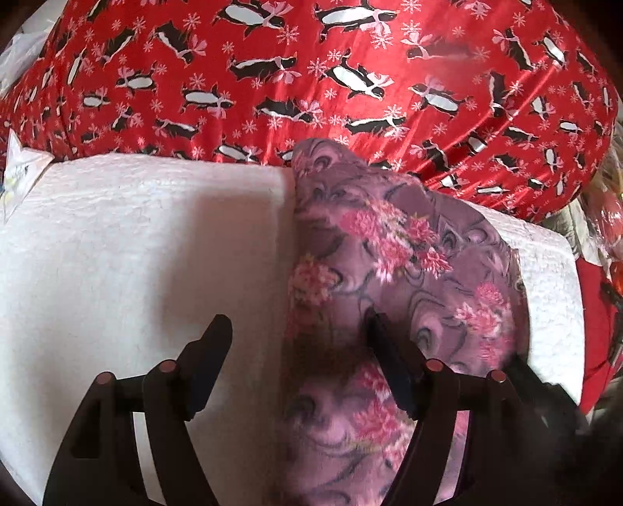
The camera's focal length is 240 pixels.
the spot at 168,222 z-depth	0.186 m
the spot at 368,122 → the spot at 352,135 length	0.024 m
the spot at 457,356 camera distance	0.098 m
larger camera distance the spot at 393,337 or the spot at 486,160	The spot at 486,160
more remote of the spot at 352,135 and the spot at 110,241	The spot at 352,135
